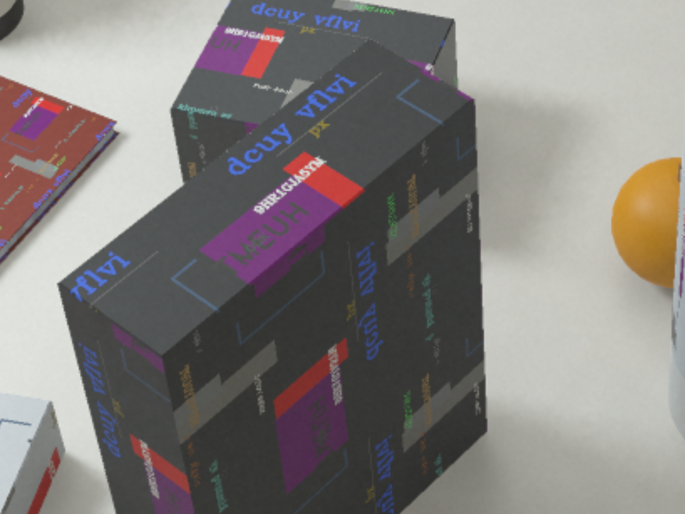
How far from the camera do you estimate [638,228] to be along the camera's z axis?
1.01 m

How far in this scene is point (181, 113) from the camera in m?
1.06

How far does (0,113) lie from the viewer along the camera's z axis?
1.15 metres

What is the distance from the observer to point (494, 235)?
3.533ft

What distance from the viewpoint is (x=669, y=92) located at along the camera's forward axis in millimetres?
1135

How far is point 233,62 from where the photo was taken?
1081 millimetres

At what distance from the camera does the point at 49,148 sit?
1.13 metres

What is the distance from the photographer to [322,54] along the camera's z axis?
1081 mm

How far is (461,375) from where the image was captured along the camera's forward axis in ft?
3.11

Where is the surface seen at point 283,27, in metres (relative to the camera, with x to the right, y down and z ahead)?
(-0.029, -0.115, 1.096)
